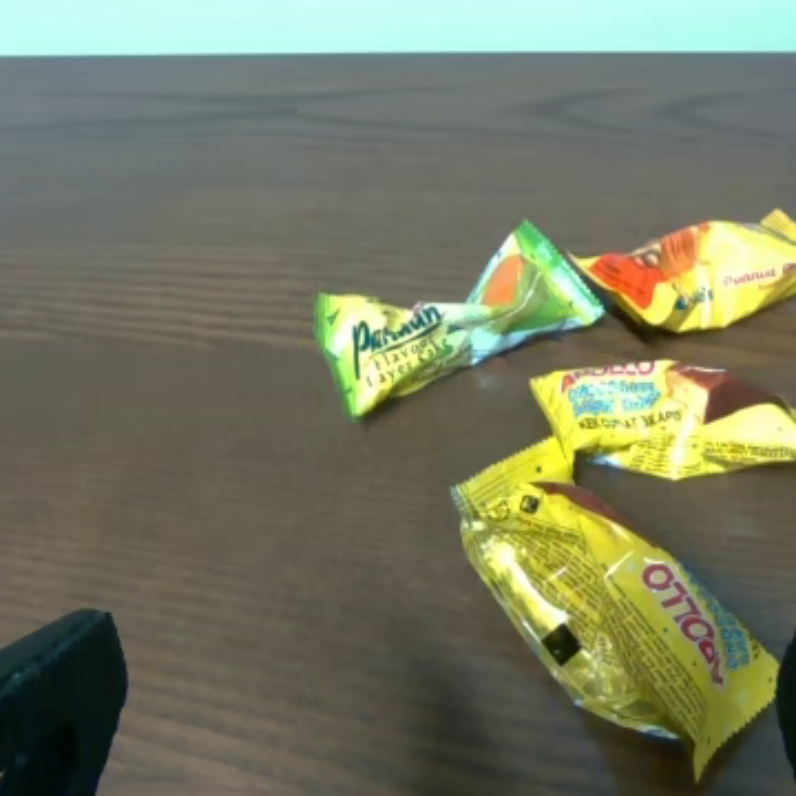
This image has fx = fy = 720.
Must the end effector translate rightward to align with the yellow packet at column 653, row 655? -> yep
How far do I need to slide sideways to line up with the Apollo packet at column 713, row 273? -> right: 0.117 meters
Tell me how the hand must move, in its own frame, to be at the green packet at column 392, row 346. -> left: 0.021 meters, then down: 0.037 meters, then forward: 0.202 meters
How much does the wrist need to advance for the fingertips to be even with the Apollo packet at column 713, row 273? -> 0.233 meters
